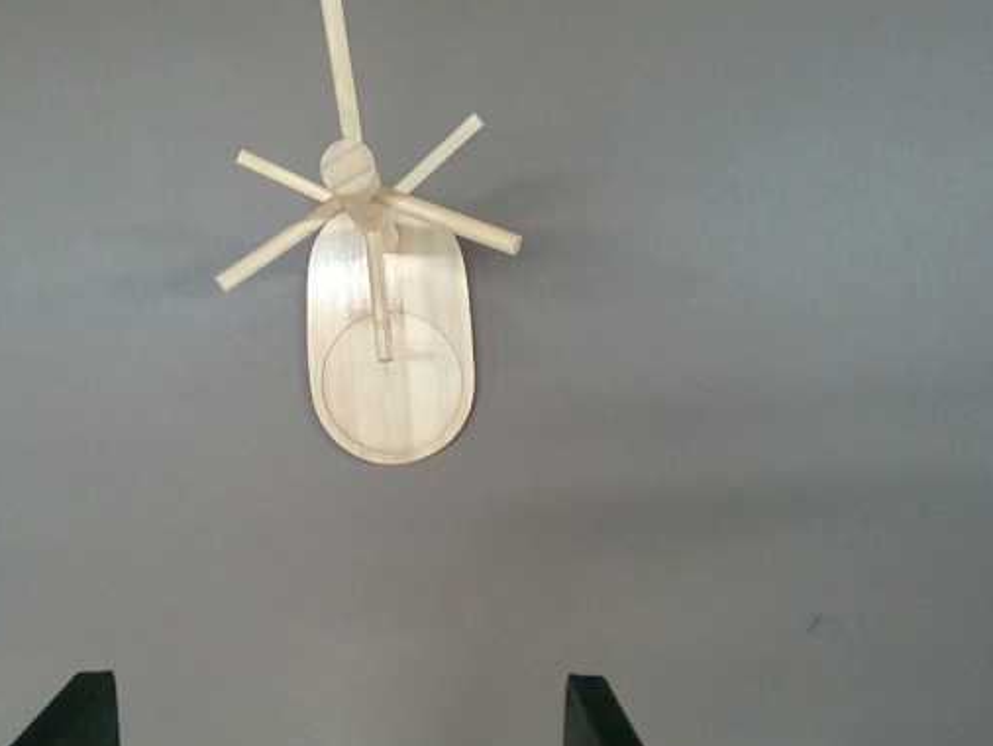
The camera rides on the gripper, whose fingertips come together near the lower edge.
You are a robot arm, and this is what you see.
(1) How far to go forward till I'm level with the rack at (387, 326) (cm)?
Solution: Looking down the gripper's axis, the fingertips are behind the rack at (387, 326) by 43.1 cm.
